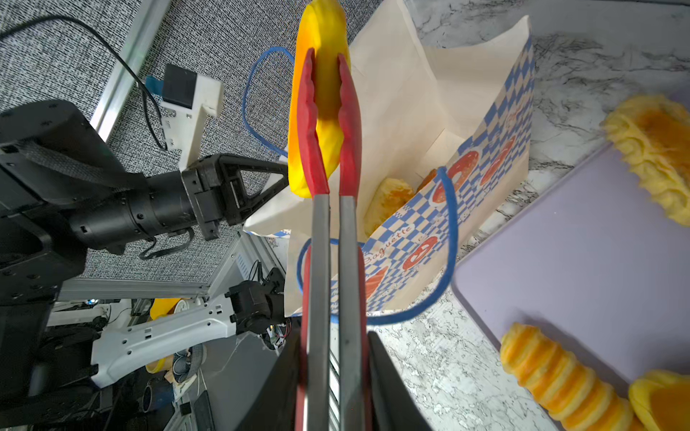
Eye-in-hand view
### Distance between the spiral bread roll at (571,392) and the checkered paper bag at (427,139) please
13 in.

